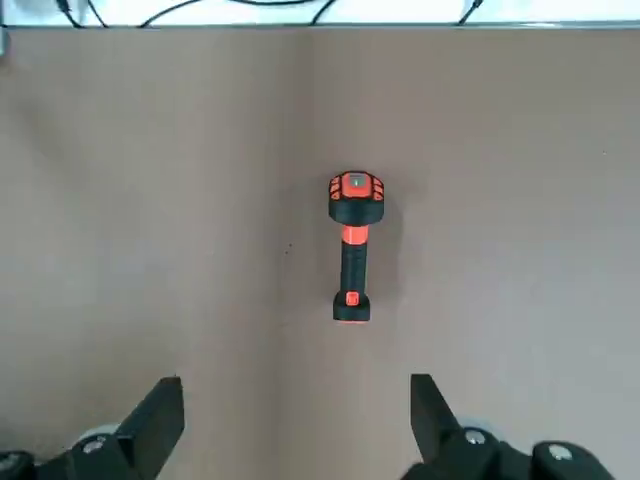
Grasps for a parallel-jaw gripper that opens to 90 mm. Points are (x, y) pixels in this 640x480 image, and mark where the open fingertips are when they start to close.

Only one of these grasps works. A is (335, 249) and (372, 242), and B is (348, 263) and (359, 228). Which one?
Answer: A

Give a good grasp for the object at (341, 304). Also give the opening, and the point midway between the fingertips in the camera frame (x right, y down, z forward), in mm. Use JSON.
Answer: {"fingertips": [[334, 243], [374, 245]], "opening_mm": 52, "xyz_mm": [43, 4, 501]}

